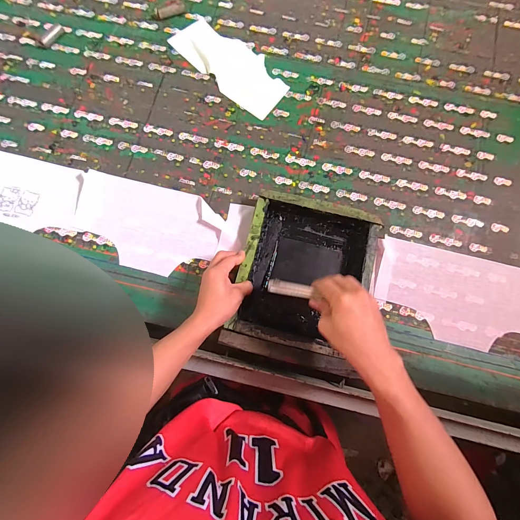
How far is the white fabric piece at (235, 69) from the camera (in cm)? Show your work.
Edge pixels: (186, 27), (276, 105)
Actual size ≈ 26.3 cm
Size in the image = √((276 - 186)² + (105 - 27)²) = 119 px
Focal length ≈ 290 px
Depth = focal length · actual size / size in the image = 290 · 26.3 / 119 = 64.1 cm
